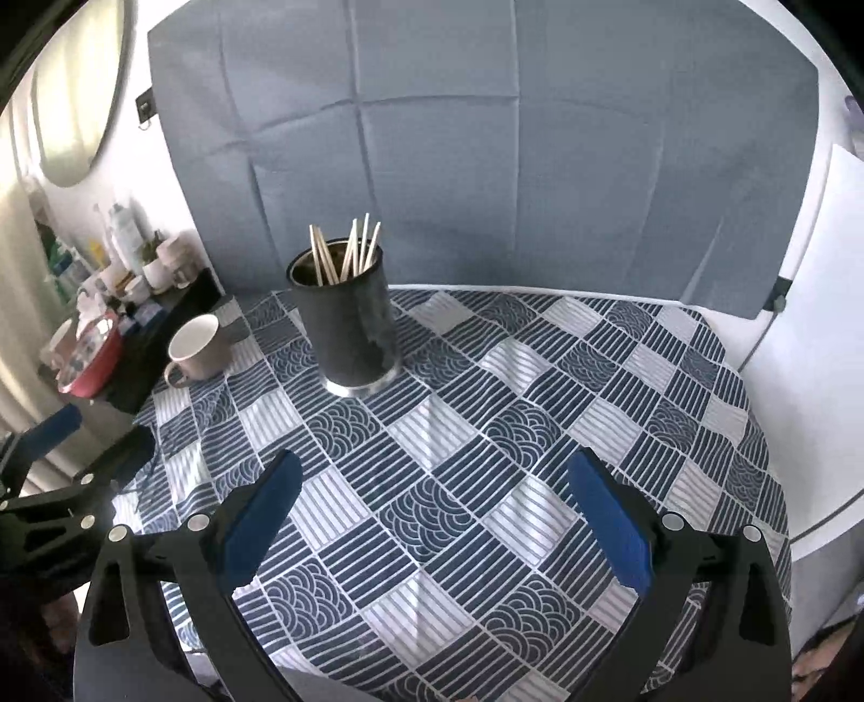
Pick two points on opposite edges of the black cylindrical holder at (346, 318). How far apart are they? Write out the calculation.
True span ≈ 9.9 cm
Opposite edges: (305, 328), (391, 314)
Span in pixels = √((391 - 305)² + (328 - 314)²) = 87 px
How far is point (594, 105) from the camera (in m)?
0.293
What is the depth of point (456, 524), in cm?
29.8
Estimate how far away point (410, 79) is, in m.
0.307
